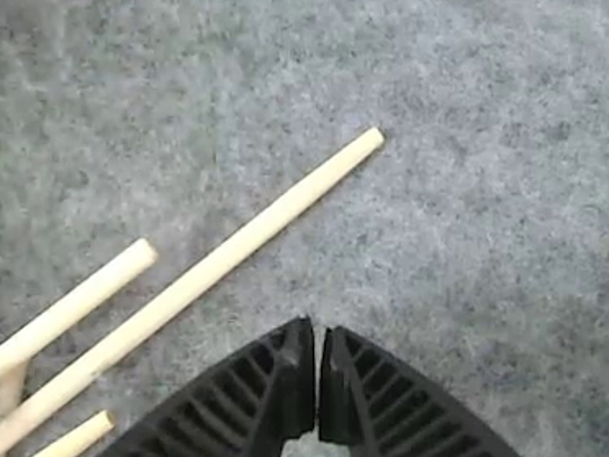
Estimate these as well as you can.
### Taking 90 mm as the threshold, is point <387, 89> beyond it from the camera? (Y/N)
Y

### Where along the depth axis is point <428, 236>, counting from the camera? Answer in mm.
160 mm

### i need the depth for point <174, 18>
Answer in mm.
194 mm

### I want to know how far point <136, 212> is from the camera. Answer in mm.
178 mm

### For this image, determine the depth of point <133, 180>. Answer in mm.
181 mm

### Work out how far point <71, 140> is from the camera's viewpoint. Answer in mm.
189 mm

### distance point <428, 236> and point <174, 18>
Answer in mm.
89 mm

### 400 mm: is point <90, 249> farther than that from the camera? (Y/N)
N

